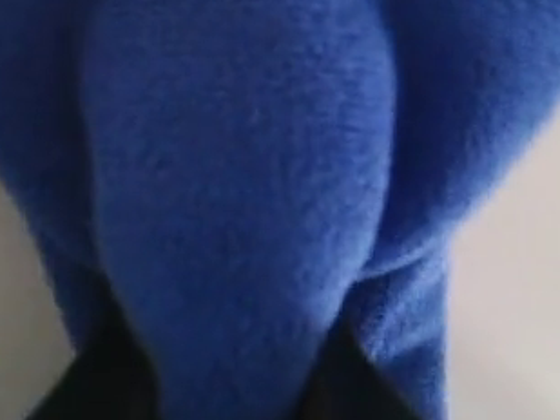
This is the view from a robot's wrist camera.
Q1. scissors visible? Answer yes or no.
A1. No

Q2. How far does the point at 153,372 lie from the point of view of this shot? (in inches) Leave out the unit.
A2. 3.6

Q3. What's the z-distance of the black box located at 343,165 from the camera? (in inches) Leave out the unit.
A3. Black box not visible

Q4. What's the camera depth reading for the point at 330,339? (in inches) Leave out the unit.
A4. 3.9

Q5. How far away does the blue cloth located at 265,122 sit from the point where this was shot? (in inches) Leave out the unit.
A5. 3.4

